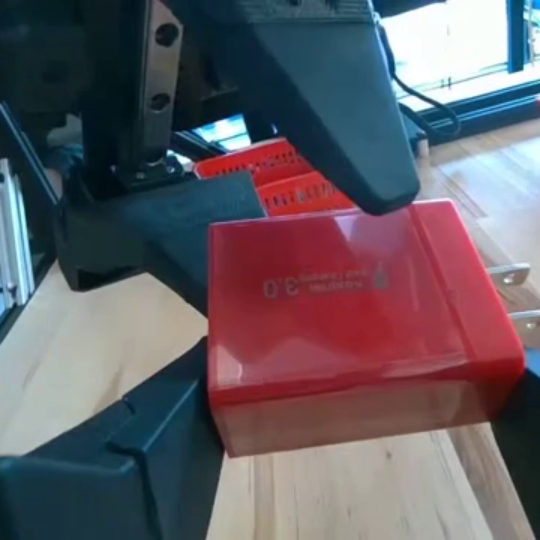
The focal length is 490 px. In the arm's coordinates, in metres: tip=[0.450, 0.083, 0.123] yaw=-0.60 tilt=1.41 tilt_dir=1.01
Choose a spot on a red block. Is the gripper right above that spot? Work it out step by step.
Red block: pixel (347, 324)
Where the gripper would land: (367, 351)
Error right in the picture ≈ -0.001 m
Error up in the picture ≈ -0.013 m, after correcting for the viewing angle (in raw pixels, the point is above the landing spot)
Picture right, in the arm's axes = (cos(yaw), sin(yaw)) = (cos(-0.60), sin(-0.60)) = (0.825, -0.565)
Picture up, in the arm's axes = (-sin(yaw), cos(yaw)) = (0.565, 0.825)
Move = error right × picture right + error up × picture up = -0.001 × (0.825, -0.565) + (-0.013) × (0.565, 0.825) = (-0.008, -0.010) m
Goal = tip + move = (0.450, 0.083) + (-0.008, -0.010) = (0.442, 0.073) m
Length of the move = √((-0.008)² + (-0.010)²) = 0.013 m
Lined up (within 0.02 m)? 0.013 < 0.02, so yes
